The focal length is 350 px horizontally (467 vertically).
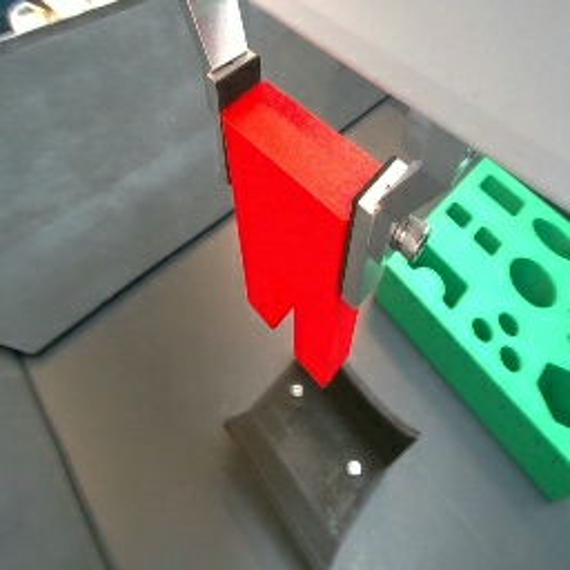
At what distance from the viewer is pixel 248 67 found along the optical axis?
13.5 cm

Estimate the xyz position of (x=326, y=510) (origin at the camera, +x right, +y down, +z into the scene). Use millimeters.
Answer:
(42, 149, 304)

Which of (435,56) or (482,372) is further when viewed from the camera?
(482,372)

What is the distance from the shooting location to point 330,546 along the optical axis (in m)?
0.28

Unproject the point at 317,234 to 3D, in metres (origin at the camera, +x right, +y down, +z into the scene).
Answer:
(0.014, -0.013, 0.124)

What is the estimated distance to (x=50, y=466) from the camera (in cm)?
29.3

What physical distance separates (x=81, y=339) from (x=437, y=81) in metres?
0.38

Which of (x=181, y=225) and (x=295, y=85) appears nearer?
(x=181, y=225)

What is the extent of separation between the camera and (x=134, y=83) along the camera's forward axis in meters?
0.39

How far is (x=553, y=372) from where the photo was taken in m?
0.35

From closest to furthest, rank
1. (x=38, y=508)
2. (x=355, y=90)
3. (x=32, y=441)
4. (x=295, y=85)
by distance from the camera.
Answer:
(x=38, y=508) → (x=32, y=441) → (x=295, y=85) → (x=355, y=90)

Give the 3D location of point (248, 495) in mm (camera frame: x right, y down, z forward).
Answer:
(-27, 142, 311)

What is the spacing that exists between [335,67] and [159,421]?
45.4 centimetres

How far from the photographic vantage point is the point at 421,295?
1.187ft

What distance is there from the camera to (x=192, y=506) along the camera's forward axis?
30.3 cm

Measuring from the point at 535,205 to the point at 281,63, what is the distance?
1.190 ft

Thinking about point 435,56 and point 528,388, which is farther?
point 528,388

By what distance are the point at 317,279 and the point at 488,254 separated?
341 mm

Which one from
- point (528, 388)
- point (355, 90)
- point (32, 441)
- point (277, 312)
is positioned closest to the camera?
point (277, 312)

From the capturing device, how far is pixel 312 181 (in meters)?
0.12

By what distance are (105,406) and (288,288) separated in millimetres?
258

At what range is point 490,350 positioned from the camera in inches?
13.35

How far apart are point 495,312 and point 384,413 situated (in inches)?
6.47
